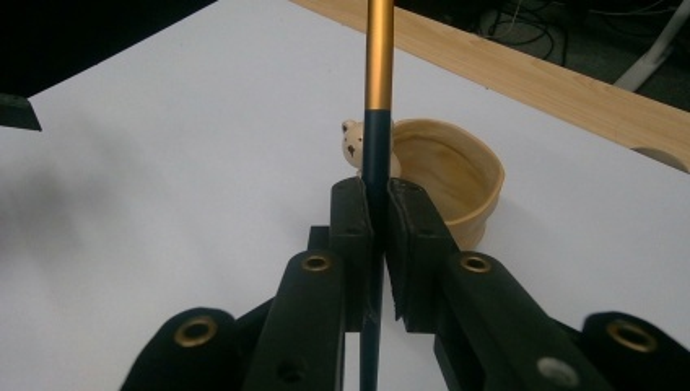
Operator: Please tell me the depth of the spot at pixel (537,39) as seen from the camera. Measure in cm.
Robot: 149.2 cm
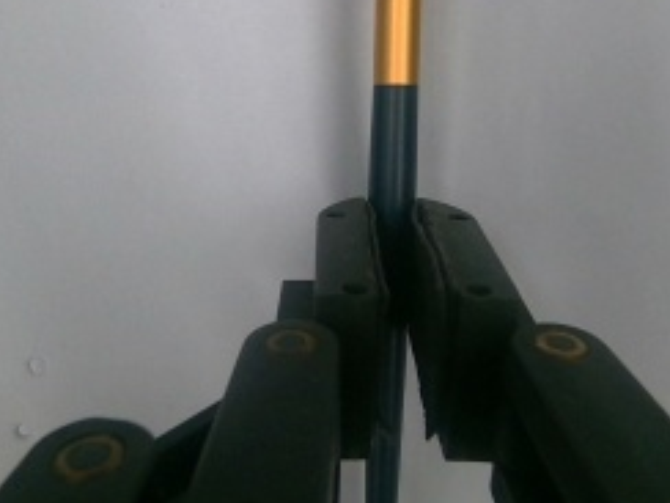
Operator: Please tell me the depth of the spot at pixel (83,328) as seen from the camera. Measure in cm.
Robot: 12.2 cm
